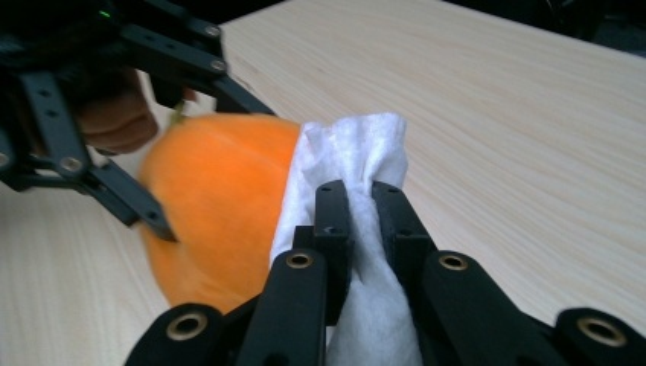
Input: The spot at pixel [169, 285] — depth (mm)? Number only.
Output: 115
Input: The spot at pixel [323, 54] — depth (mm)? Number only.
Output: 423
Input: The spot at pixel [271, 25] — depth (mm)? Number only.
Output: 499
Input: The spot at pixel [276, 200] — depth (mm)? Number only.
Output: 106
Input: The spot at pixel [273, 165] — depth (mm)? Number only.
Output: 115
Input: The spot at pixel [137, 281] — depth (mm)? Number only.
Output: 226
